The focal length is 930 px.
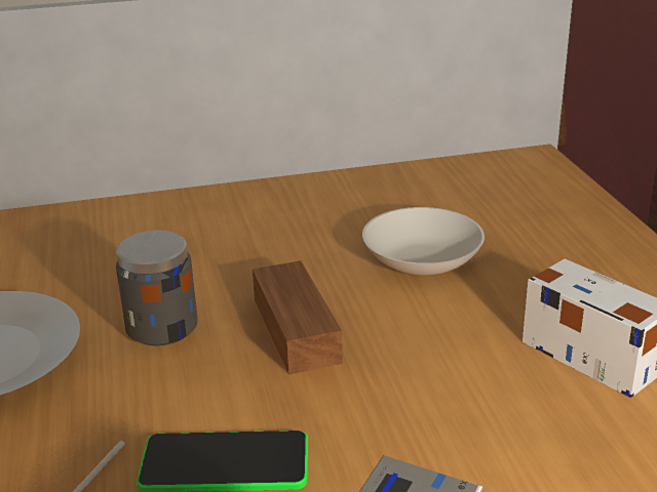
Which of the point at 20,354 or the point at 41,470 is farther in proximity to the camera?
the point at 20,354

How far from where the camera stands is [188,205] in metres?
1.28

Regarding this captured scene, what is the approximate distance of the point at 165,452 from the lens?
0.83 meters

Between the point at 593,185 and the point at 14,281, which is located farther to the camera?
the point at 593,185

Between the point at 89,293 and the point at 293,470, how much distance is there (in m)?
0.40

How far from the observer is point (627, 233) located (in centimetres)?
118.4

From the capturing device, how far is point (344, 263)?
1133mm

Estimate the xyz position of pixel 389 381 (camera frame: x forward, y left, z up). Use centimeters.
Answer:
(92.5, -6.1, -13.5)

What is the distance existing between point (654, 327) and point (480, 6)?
2.001ft

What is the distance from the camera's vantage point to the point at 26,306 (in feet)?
3.40

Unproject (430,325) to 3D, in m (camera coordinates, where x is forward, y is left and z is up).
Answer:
(1.011, -0.111, -0.086)

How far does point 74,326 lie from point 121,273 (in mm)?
88

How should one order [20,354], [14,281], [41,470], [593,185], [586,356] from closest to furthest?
[41,470]
[586,356]
[20,354]
[14,281]
[593,185]

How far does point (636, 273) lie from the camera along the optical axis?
1097mm

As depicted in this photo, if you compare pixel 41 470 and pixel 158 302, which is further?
pixel 158 302

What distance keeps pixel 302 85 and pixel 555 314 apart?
544 mm

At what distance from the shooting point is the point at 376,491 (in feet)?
1.78

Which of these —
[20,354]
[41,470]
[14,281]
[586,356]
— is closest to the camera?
[41,470]

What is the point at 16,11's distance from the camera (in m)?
1.17

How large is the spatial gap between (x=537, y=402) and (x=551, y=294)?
0.11m

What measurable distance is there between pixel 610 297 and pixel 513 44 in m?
0.56

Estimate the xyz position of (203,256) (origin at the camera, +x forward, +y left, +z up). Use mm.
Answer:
(1157, 155, -13)

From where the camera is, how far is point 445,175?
4.428 ft
